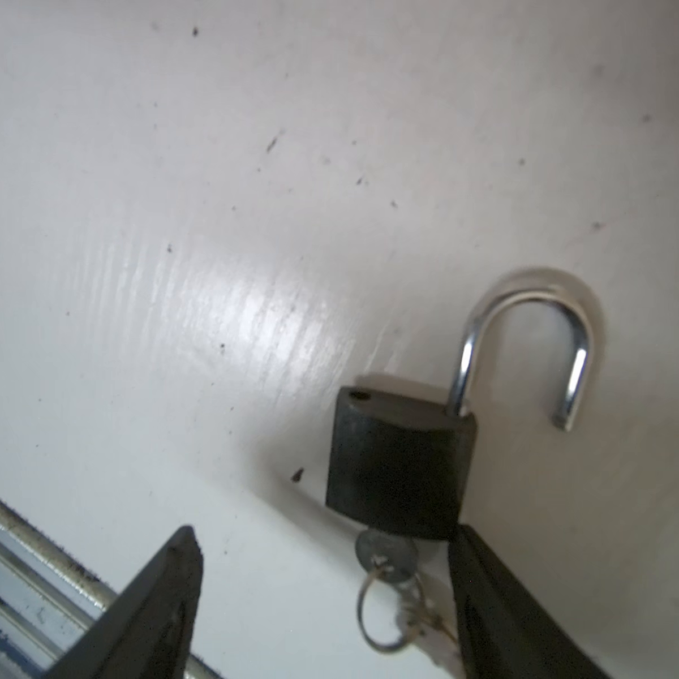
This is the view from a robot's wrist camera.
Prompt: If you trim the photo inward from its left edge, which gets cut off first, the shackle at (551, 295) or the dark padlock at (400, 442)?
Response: The dark padlock

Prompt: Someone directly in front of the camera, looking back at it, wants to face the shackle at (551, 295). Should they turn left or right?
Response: Left

